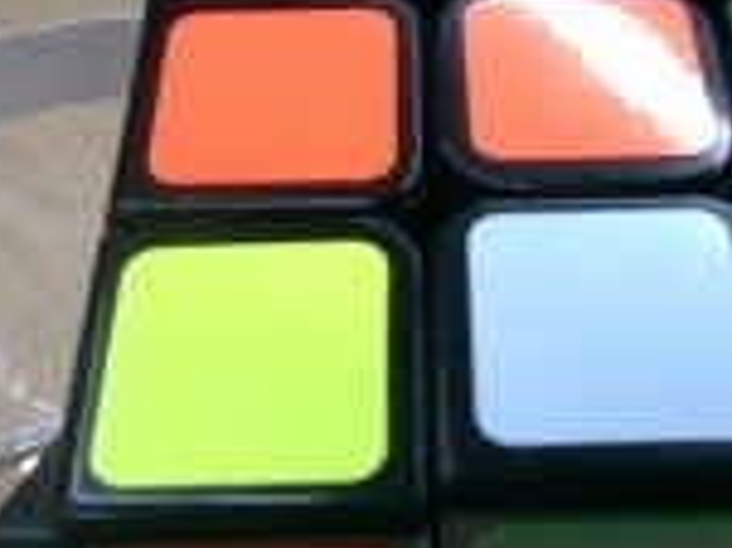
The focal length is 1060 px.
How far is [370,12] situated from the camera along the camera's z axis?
7.5 cm

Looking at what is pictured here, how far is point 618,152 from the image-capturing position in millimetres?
68

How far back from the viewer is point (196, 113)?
7.1 cm

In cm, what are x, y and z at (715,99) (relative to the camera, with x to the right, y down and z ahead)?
(2.4, -1.2, 7.0)

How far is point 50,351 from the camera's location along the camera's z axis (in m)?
0.420

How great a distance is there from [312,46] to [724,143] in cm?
2.9

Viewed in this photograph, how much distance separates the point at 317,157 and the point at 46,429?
34.4 cm

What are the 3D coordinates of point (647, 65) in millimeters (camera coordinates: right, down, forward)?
(19, -14, 72)

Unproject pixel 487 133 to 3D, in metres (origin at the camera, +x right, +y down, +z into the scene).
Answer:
(0.008, -0.009, 0.069)

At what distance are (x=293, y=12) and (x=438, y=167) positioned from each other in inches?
0.65

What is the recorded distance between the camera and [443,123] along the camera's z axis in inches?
2.76

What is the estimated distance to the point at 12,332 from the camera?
425 mm

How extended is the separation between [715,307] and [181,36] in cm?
4.0

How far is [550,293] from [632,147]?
0.013 m

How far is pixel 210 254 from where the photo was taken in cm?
6.5

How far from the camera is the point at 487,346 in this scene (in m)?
0.060

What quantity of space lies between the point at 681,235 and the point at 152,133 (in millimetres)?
34

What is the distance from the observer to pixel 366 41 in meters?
0.074
